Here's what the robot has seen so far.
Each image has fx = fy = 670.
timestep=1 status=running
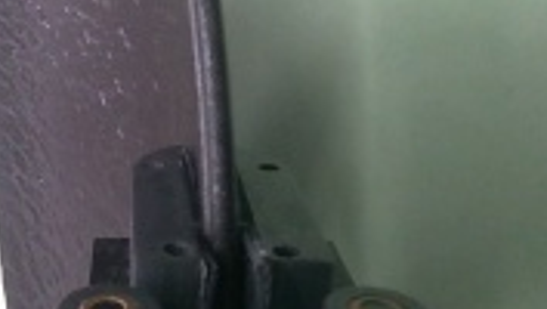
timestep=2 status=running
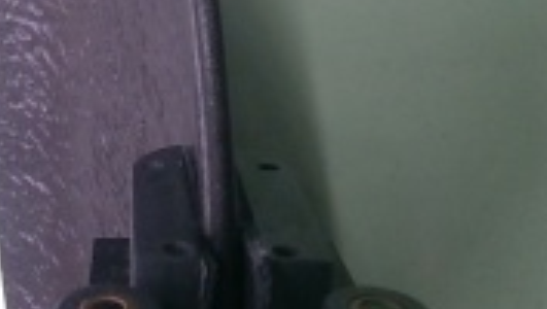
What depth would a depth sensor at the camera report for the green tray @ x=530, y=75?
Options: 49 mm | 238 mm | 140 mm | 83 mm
140 mm

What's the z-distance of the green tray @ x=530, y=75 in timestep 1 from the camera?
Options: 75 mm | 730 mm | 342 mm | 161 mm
161 mm

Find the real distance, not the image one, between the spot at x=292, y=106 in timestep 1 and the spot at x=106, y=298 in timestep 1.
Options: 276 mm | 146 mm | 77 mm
146 mm

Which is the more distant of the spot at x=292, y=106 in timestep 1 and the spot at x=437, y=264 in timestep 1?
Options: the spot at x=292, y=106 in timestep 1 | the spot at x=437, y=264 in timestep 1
the spot at x=292, y=106 in timestep 1

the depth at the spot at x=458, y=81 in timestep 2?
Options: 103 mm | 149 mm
149 mm

